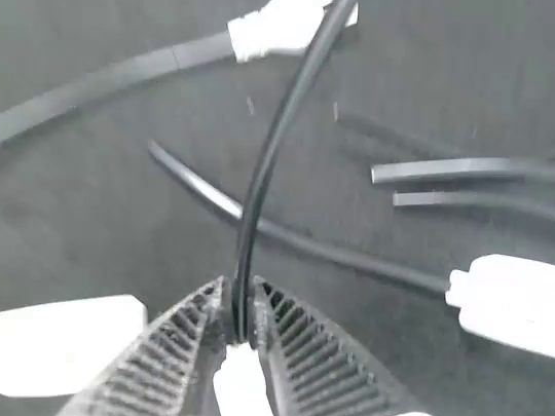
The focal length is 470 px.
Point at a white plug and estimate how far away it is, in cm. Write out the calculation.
Location: (533, 306)
Edges: (522, 348), (544, 263)
Span in pixels = √((544 − 522)² + (348 − 263)²) = 88 px
True span ≈ 3.3 cm
Depth = focal length × true span / span in pixels = 470 × 3.3 / 88 = 17.6 cm
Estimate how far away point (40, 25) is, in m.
0.202
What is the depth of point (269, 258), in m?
0.184
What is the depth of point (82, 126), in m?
0.194
